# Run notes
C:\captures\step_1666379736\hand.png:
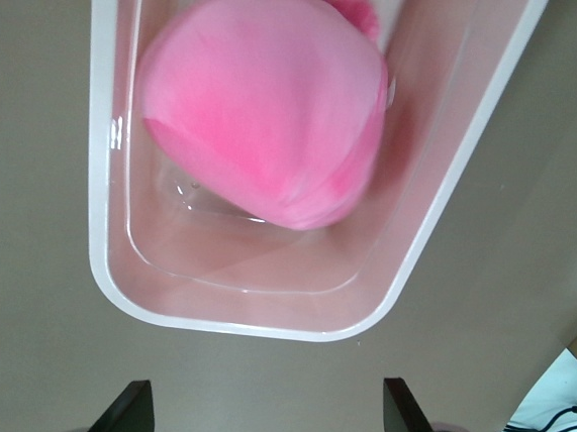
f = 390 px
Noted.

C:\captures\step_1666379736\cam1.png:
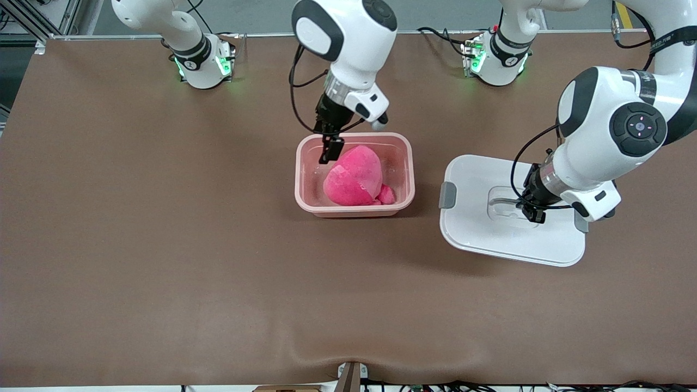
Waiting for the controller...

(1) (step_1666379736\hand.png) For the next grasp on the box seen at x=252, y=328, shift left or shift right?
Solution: left
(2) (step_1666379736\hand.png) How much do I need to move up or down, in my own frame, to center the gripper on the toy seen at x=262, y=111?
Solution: 0.134 metres up
